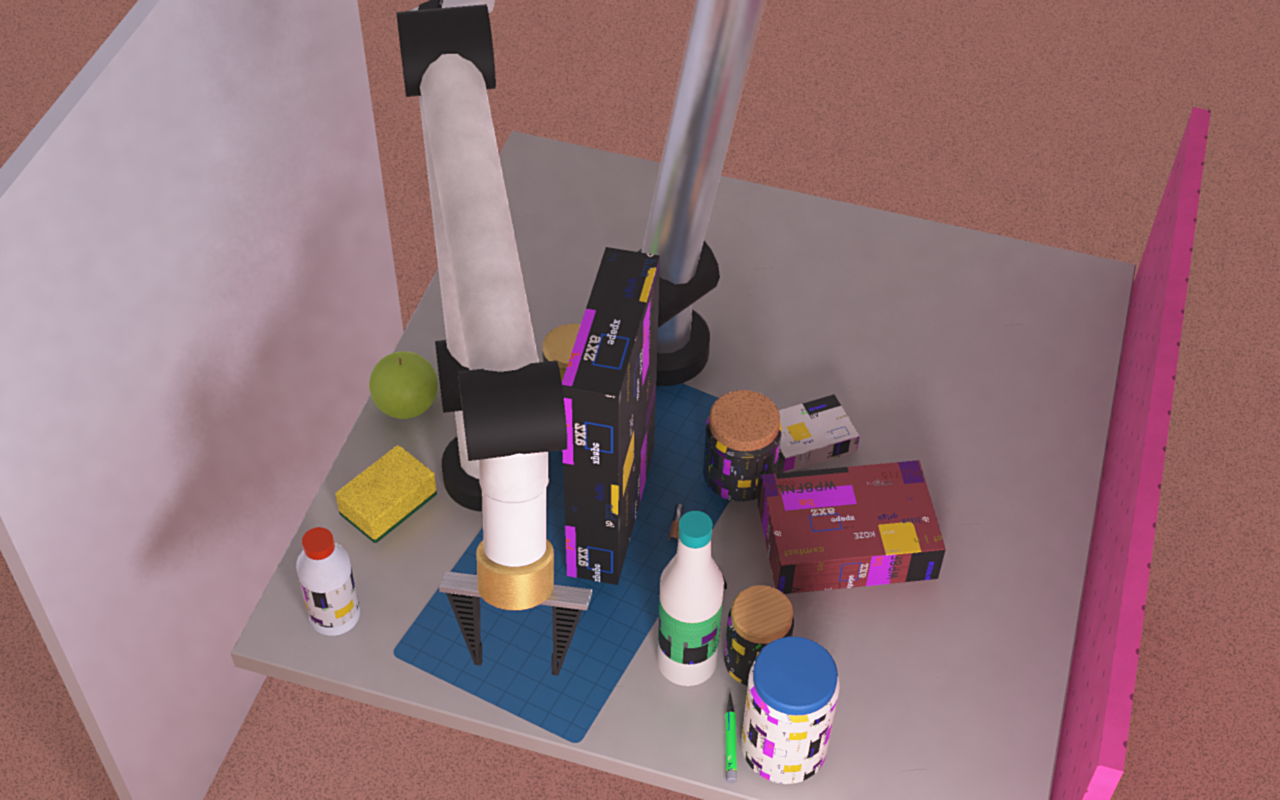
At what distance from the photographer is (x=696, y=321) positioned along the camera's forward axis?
6.396ft

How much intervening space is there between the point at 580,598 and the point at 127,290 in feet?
2.054

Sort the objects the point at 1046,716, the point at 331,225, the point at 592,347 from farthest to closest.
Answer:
1. the point at 331,225
2. the point at 1046,716
3. the point at 592,347

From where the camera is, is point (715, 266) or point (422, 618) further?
point (715, 266)

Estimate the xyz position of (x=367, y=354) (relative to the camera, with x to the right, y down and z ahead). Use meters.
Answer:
(-0.400, -0.067, 2.483)

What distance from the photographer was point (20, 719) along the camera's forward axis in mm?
2342

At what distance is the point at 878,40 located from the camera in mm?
3338

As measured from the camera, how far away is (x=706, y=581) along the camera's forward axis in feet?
5.126

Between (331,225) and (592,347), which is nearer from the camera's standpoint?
(592,347)

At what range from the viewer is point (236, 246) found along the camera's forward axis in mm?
1968

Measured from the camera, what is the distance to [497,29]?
3345mm

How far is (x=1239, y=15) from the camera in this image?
134.03 inches

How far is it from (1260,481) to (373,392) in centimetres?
148.8

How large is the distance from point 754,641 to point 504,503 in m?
0.351

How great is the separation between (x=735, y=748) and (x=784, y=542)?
222 millimetres

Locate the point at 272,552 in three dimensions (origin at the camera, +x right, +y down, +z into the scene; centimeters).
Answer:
(-50.0, 20.8, 230.2)

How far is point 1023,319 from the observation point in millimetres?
2007
